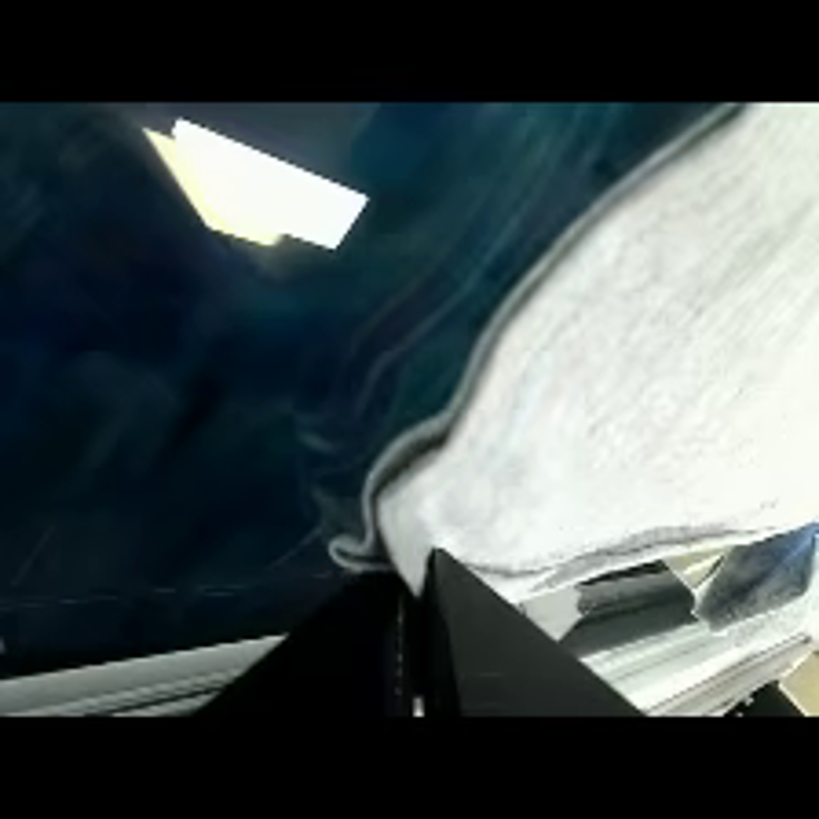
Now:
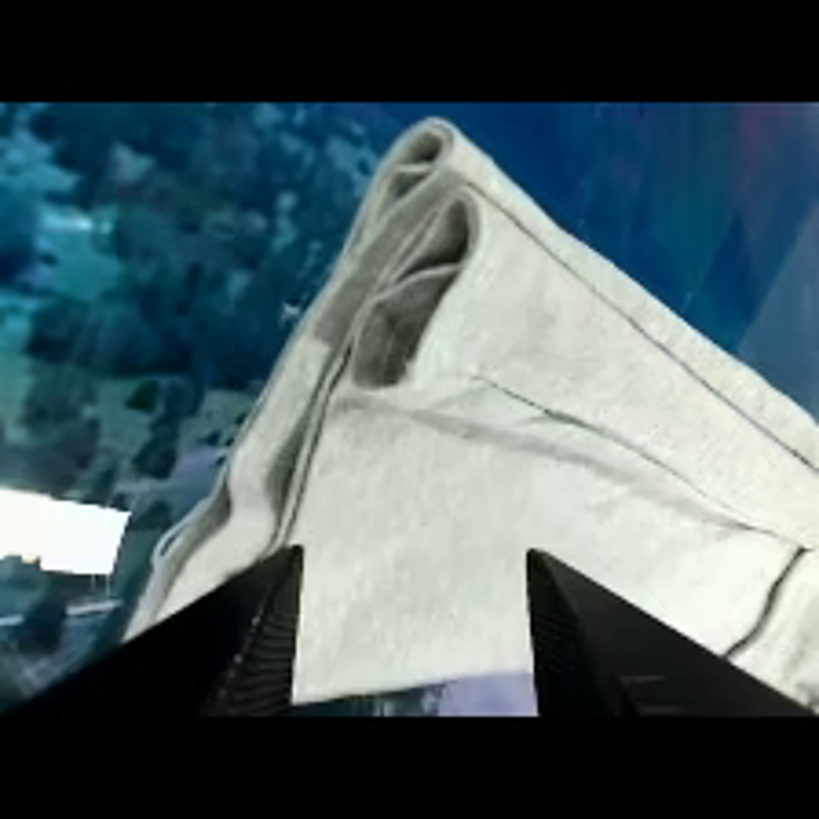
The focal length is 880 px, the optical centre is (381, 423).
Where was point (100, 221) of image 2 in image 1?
out of view
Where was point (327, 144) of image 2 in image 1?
out of view
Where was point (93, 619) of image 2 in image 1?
out of view
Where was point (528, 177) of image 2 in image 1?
out of view
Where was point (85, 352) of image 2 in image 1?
out of view
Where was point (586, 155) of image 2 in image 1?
out of view
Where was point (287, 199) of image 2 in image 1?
out of view
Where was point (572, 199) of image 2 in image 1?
out of view
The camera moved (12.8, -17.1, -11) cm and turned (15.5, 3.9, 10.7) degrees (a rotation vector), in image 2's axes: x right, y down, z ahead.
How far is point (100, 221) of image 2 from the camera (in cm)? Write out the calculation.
Match in image 1: out of view, so can't triangulate
Depth by eye: about 16.9 cm
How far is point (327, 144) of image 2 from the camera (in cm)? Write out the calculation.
Match in image 1: out of view, so can't triangulate
Depth by eye: about 19.9 cm
